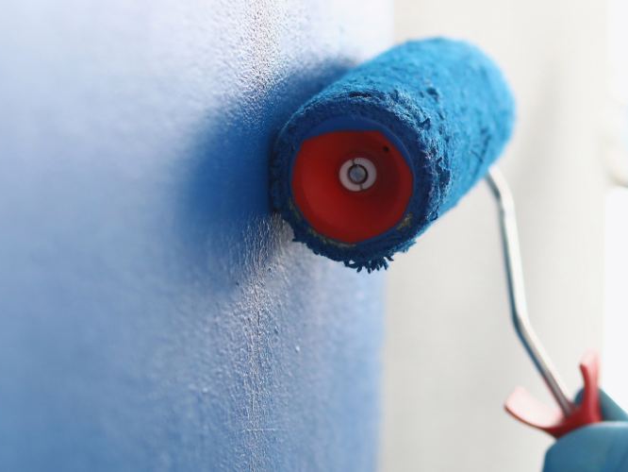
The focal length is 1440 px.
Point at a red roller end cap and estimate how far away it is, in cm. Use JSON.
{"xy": [351, 184], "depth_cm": 49.5}
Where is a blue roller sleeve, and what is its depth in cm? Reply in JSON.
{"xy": [418, 122], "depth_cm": 48.7}
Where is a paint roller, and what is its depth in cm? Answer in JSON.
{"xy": [413, 180], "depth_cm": 48.8}
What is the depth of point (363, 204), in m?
0.50
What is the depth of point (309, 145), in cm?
48.5
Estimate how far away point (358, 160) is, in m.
0.49
